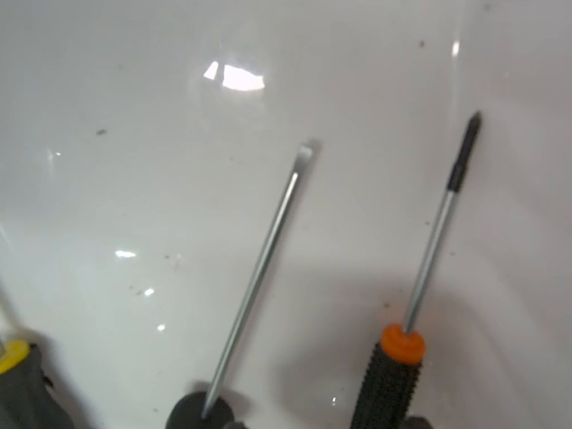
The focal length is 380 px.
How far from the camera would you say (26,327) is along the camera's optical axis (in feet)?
0.371

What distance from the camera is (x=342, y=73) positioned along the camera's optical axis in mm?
84

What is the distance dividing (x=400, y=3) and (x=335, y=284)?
64mm

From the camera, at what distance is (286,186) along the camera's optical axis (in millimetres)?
94

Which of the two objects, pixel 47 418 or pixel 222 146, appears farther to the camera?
pixel 47 418

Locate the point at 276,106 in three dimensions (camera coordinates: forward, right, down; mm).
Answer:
(88, -2, -23)

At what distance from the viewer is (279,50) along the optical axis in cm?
8.4

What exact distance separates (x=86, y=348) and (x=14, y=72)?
69 millimetres

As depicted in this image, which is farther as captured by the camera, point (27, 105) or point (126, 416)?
point (126, 416)

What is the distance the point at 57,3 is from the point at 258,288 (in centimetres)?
7.4

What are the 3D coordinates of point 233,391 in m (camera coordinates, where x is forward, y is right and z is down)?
(0.117, -0.016, 0.051)

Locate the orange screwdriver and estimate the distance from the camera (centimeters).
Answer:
(379,423), 10.3 centimeters

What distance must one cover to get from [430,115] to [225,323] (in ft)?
0.244

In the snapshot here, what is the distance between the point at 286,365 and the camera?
0.112m

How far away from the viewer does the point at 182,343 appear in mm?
111

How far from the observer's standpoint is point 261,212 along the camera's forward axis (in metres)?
0.097

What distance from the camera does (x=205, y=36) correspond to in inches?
3.33
